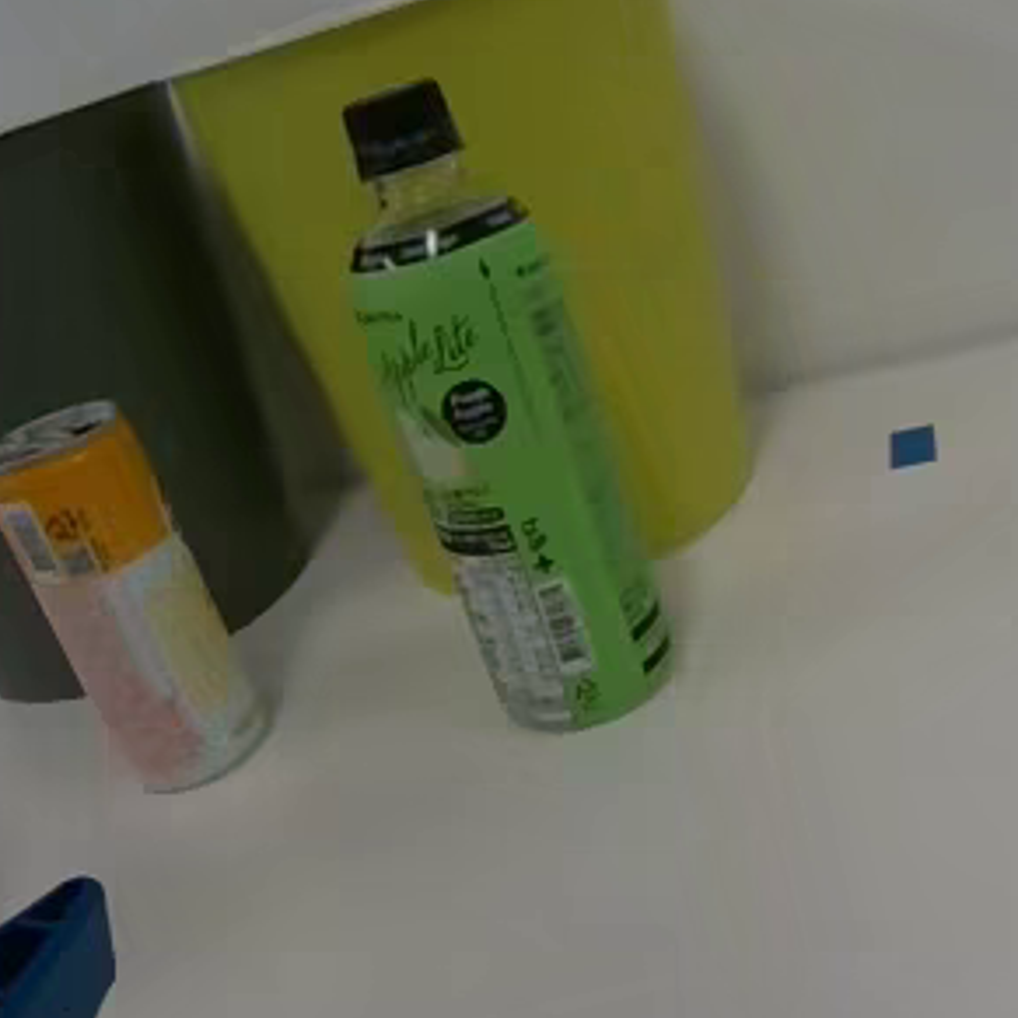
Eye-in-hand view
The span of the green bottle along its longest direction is 20.7 centimeters.
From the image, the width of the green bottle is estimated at 5.9 centimeters.
